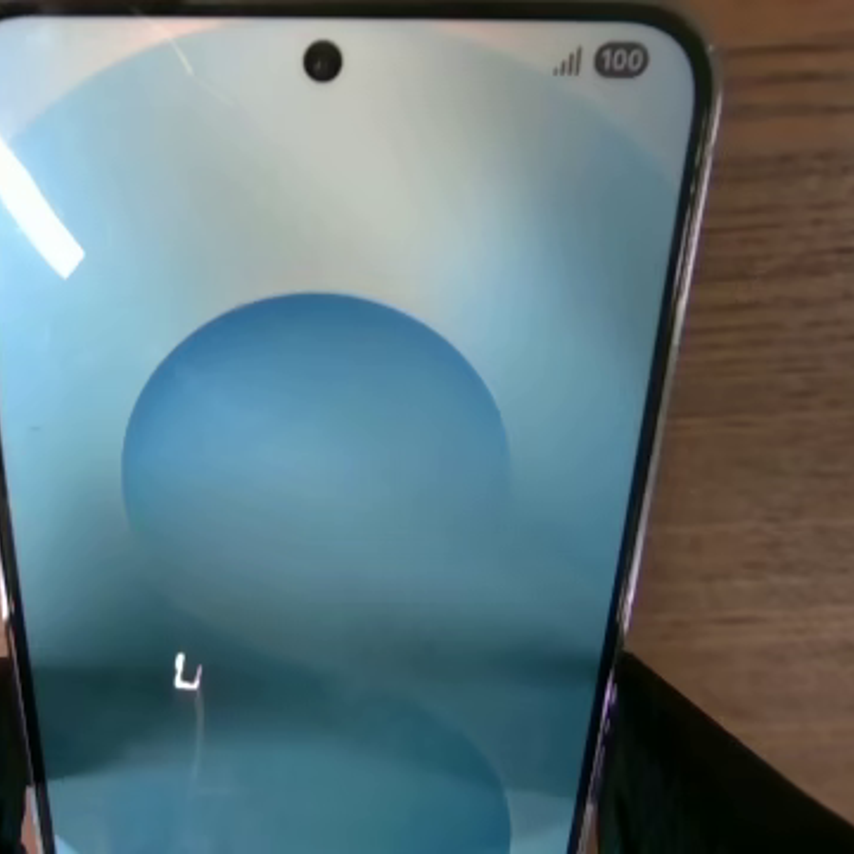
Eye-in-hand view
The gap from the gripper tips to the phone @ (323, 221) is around 6 centimetres.
